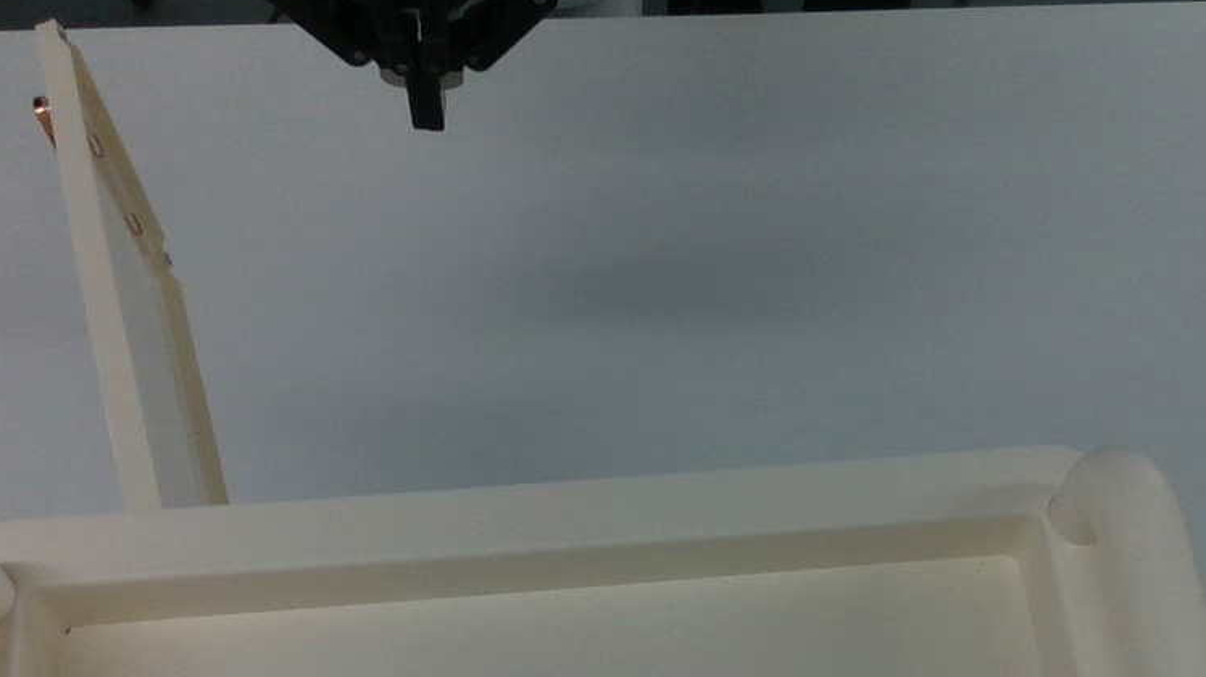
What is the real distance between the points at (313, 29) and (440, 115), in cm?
7.4
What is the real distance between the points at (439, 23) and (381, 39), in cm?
2.8
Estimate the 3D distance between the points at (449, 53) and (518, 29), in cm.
3.6
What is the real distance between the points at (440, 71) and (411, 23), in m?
0.025
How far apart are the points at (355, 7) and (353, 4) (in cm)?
0.2
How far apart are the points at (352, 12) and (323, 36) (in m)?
0.023
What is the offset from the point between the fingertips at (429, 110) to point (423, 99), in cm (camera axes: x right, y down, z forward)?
-0.1, -0.1, -1.5
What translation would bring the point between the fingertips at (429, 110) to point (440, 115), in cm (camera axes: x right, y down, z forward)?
0.7, 0.6, -1.3
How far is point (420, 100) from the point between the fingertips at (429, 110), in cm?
1.7
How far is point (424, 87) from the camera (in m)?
0.666
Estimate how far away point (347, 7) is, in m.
0.642
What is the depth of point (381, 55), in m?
0.649
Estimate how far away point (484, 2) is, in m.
0.640
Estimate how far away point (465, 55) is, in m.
0.642
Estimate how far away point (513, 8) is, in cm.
61.7
